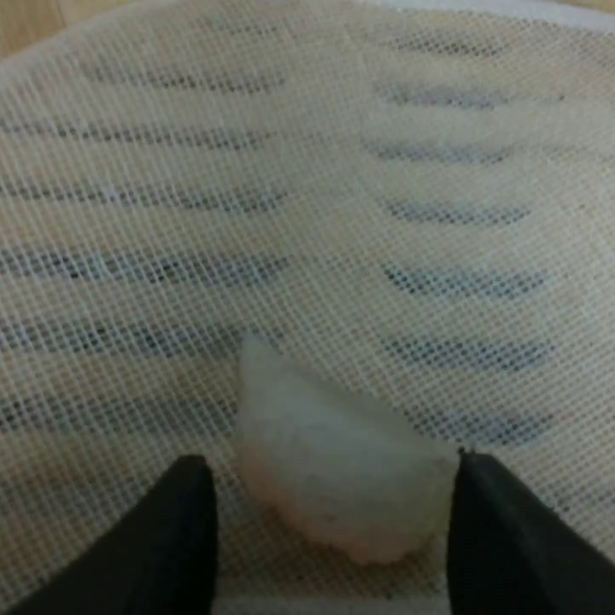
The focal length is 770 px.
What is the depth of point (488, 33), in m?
0.163
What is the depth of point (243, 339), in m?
0.135
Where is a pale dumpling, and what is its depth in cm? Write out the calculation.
Location: (337, 464)
Edges: (295, 528), (365, 396)
Size in pixels = sqrt((365 - 295)**2 + (528 - 396)**2) = 149 px
True size ~ 2.5 cm
Distance = focal length * true size / size in pixels = 770 * 2.5 / 149 = 12.9 cm
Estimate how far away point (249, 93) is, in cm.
15.5
